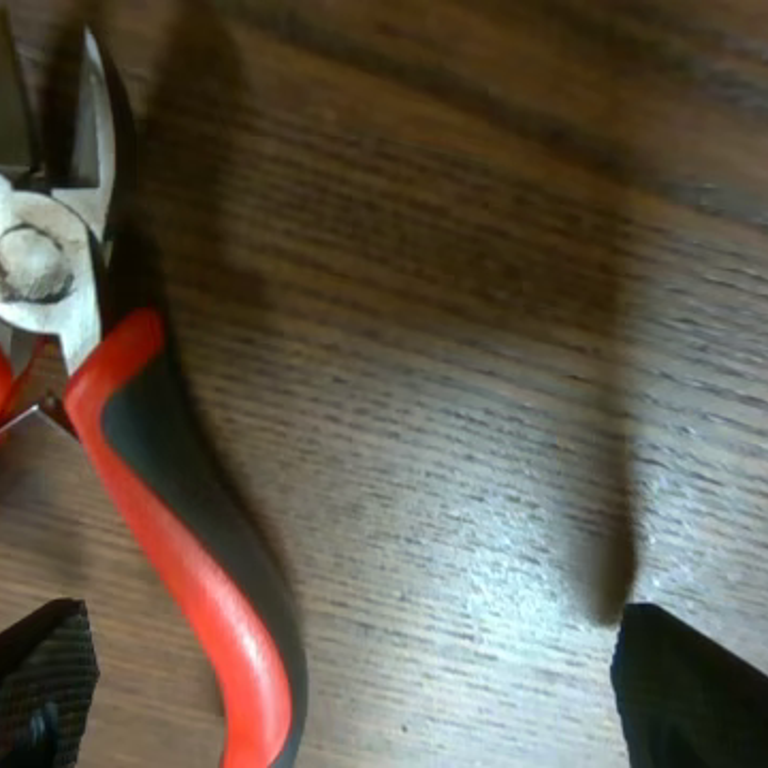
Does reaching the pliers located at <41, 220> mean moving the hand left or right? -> Left
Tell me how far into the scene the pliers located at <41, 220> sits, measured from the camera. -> 0.067 m
